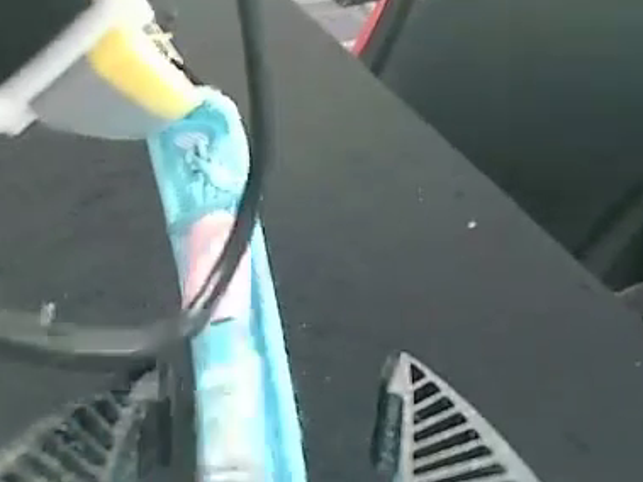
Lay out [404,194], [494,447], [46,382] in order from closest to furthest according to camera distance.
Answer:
[494,447], [46,382], [404,194]

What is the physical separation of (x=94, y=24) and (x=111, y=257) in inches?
11.72

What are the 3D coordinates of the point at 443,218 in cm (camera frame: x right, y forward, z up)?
(8.3, 54.3, 1.6)

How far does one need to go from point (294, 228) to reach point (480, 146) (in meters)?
0.452

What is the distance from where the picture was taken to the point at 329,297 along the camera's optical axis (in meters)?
0.465

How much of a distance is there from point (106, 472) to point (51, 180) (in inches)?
15.56

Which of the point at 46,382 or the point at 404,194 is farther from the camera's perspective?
the point at 404,194

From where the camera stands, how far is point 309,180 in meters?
0.533

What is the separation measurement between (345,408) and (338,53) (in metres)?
0.340

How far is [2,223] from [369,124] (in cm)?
28.5

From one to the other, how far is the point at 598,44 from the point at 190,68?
15.72 inches

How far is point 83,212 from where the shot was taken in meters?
0.453

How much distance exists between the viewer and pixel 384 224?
0.522 metres

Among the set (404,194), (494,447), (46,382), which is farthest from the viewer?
(404,194)

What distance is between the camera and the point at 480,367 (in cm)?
46.1

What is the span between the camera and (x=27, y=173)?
0.462m

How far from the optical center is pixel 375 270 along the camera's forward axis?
49.1 cm

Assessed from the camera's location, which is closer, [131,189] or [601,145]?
[131,189]

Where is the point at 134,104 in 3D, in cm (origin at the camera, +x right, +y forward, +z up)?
(-4.5, 18.3, 3.3)

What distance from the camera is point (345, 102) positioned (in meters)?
0.607

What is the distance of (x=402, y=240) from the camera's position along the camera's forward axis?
1.693ft

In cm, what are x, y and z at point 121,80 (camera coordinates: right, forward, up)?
(-4.5, 17.1, 3.6)

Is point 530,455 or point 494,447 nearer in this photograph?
point 494,447
